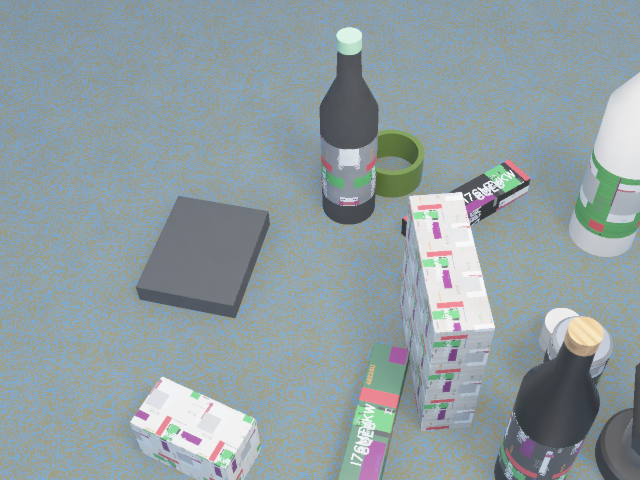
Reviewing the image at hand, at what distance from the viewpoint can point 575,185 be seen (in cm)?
124.3

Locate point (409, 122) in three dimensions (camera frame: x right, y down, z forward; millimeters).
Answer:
(141, -185, 1336)

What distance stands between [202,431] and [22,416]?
0.836 ft

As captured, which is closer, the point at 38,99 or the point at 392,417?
the point at 392,417

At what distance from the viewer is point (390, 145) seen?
50.07 inches

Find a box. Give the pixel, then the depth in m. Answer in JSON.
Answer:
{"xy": [196, 433], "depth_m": 0.923}

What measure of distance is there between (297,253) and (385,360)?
228mm

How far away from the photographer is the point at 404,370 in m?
1.01

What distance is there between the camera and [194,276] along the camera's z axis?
3.667 feet

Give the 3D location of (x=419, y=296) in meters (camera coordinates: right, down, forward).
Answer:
(0.109, 0.062, 0.927)

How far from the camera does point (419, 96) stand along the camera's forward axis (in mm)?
1373

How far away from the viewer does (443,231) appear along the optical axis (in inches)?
36.05

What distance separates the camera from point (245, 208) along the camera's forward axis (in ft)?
3.91

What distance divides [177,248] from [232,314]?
0.12 metres

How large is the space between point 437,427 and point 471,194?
35.1 cm

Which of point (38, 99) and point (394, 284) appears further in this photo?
point (38, 99)

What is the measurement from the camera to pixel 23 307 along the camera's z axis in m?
1.13

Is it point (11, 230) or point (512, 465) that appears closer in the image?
point (512, 465)
